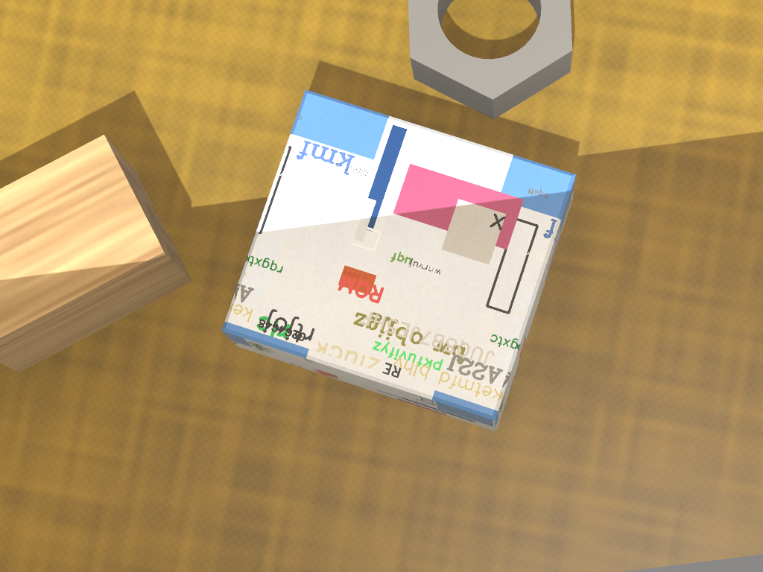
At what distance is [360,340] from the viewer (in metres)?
0.477

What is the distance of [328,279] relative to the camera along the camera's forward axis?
480 mm

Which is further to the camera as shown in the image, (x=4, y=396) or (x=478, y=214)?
(x=4, y=396)

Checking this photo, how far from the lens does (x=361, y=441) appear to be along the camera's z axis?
0.504 m

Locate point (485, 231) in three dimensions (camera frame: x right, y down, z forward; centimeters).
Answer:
(2.4, -1.3, 47.9)

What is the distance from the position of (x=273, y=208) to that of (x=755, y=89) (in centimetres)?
12.3

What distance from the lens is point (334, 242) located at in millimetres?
481

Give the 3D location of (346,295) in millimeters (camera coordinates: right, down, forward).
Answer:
(-8, 2, 479)

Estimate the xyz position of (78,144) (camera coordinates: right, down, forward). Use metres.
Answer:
(-0.075, -0.035, 0.520)

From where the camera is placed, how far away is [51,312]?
0.472 m

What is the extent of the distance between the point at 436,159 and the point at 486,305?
3.6 cm

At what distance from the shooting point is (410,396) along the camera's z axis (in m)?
0.485

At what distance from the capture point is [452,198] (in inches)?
18.94

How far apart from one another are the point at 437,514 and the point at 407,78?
107 mm

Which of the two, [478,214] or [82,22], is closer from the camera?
[478,214]

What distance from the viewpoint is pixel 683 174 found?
0.510 meters

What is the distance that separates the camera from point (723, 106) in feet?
1.678

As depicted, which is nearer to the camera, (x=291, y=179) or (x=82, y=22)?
(x=291, y=179)

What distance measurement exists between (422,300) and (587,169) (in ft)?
0.202

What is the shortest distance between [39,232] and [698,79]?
0.539 feet

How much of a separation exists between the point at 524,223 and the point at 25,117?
0.132 meters
